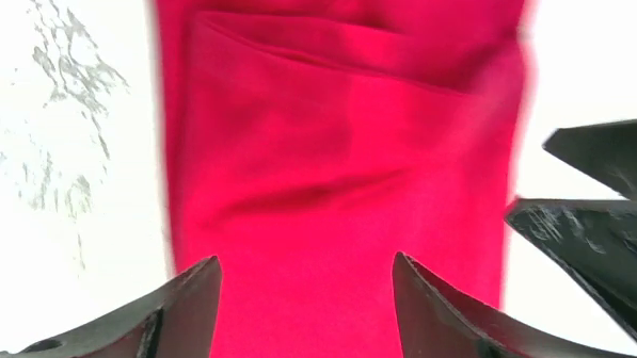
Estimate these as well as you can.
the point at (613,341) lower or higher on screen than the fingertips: lower
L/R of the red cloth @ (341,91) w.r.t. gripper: right
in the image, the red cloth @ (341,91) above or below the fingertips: above
